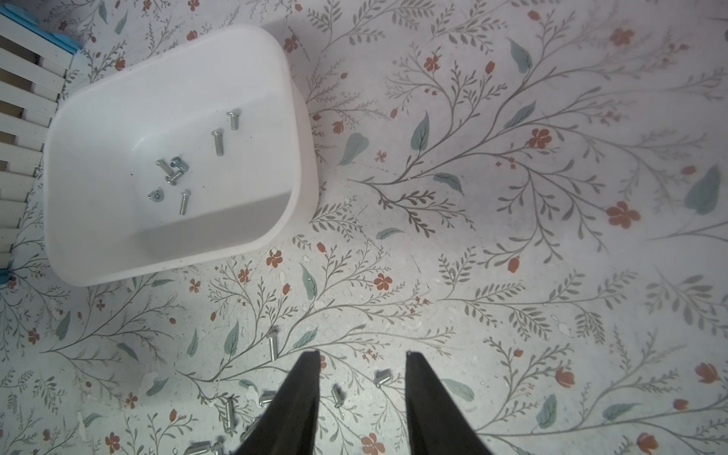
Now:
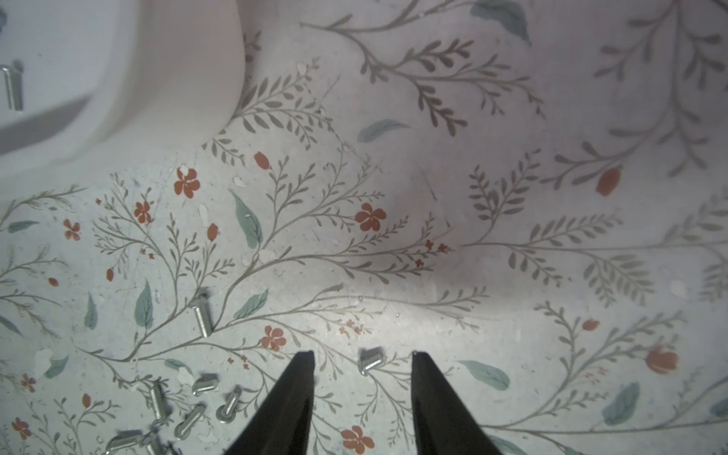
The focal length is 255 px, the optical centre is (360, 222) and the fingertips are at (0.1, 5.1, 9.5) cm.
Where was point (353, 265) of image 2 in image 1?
[372, 312]
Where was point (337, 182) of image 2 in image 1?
[364, 261]
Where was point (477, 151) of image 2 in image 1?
[441, 246]
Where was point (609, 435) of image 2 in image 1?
[543, 437]
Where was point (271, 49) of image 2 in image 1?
[331, 190]
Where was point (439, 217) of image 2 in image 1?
[422, 282]
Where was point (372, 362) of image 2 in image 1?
[383, 379]
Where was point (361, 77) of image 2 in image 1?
[378, 206]
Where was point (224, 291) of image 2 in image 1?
[288, 328]
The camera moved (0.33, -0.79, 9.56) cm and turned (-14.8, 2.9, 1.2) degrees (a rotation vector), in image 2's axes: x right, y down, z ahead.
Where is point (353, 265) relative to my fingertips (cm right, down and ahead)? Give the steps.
In image 1: (372, 312)
Lens distortion: small, but non-square pixels can throw off triangulation
Depth ≈ 13.3 cm
Right of the camera = (x − centre x) × depth / focal length = (353 − 360) × 13.3 / 255 = -0.4 cm
Down from the camera = (y − centre y) × depth / focal length = (265 − 222) × 13.3 / 255 = 2.2 cm
From the fingertips = (right, down, depth) − fingertips = (-0.4, 2.2, 13.3) − (0.1, 5.1, 9.5) = (-0.5, -2.9, 3.8) cm
Is that point where the fingertips would close? no
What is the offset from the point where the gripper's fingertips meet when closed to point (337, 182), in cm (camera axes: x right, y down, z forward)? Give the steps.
In image 1: (364, 261)
Lens distortion: small
Corrected for the turn = (364, 261) rotated by (14.8, -2.9, -1.2) degrees = (351, 195)
Disparity in x = 351 − 337 = 14 px
Pixels from centre = 351 − 360 = -9 px
Depth = (focal length × move right − pixels from centre × move ahead) / disparity = (255 × 0.33 − (-9) × 9.56) / 14 = (84.15 − (-86.04)) / 14 = 170.19 / 14 = 12.2 cm
Right of the camera = (x − centre x) × depth / focal length = (337 − 360) × 12.2 / 255 = -1.1 cm
Down from the camera = (y − centre y) × depth / focal length = (182 − 222) × 12.2 / 255 = -1.9 cm
From the fingertips = (right, down, depth) − fingertips = (-1.1, -1.9, 12.2) − (0.1, 5.1, 9.5) = (-1.2, -7.0, 2.7) cm
Is that point where the fingertips would close? no
